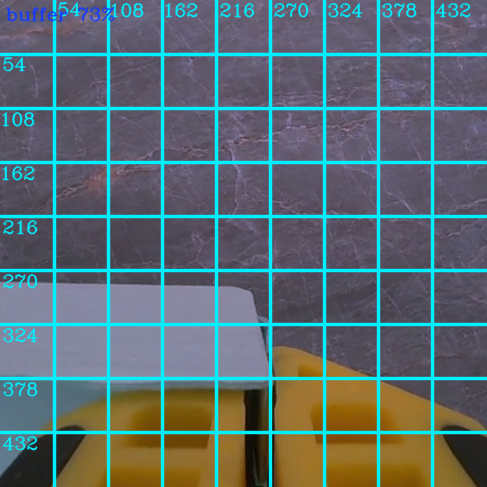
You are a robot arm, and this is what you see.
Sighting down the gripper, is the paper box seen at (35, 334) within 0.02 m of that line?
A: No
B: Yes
A
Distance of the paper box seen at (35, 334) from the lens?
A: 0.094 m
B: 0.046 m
A
